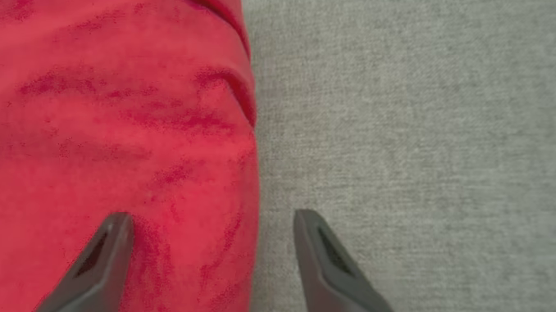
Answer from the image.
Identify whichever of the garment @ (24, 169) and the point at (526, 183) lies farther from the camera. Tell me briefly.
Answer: The farther one is the point at (526, 183).
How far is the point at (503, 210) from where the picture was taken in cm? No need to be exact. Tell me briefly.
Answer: About 12 centimeters.
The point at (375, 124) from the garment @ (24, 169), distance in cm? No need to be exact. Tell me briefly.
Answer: Somewhere around 11 centimeters.
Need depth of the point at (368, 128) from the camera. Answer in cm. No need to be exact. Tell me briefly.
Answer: I'd estimate 14 centimeters.
